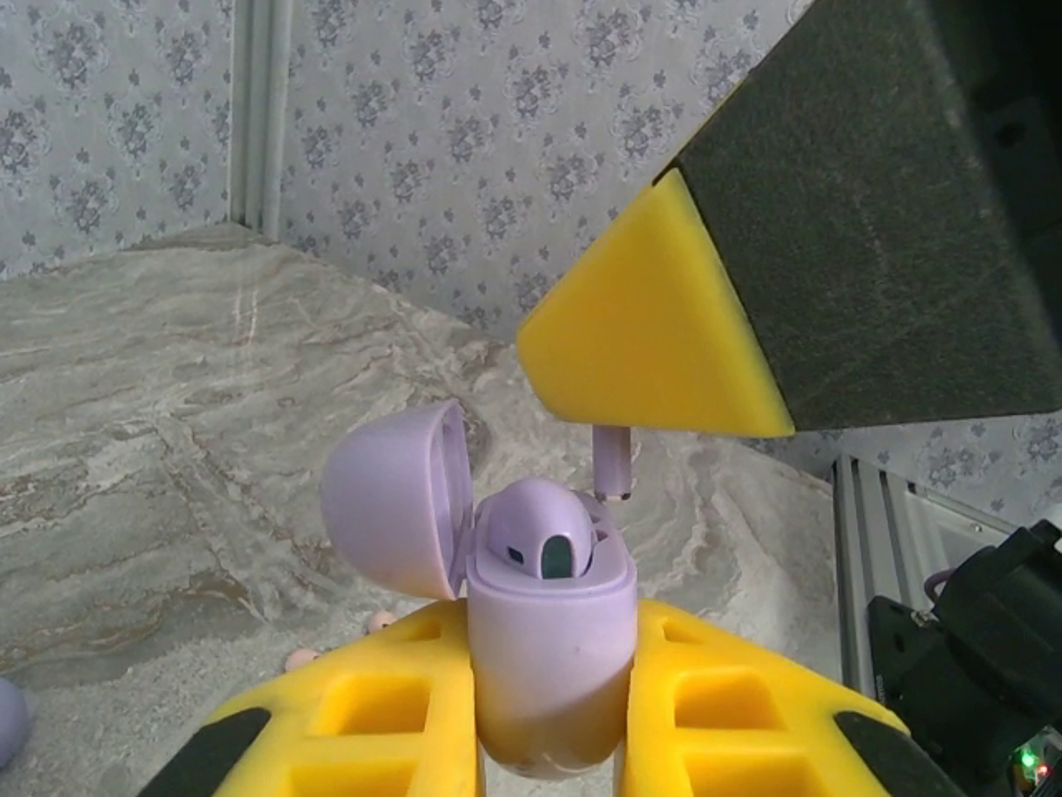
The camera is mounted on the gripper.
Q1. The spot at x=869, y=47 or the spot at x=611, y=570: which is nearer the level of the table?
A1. The spot at x=611, y=570

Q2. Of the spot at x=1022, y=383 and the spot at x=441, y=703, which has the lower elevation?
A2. The spot at x=441, y=703

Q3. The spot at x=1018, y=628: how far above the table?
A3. 11.6cm

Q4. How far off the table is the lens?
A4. 31.3cm

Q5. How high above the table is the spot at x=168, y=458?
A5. 0.0cm

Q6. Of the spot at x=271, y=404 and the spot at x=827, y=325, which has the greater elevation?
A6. The spot at x=827, y=325

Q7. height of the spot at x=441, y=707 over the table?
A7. 25.3cm

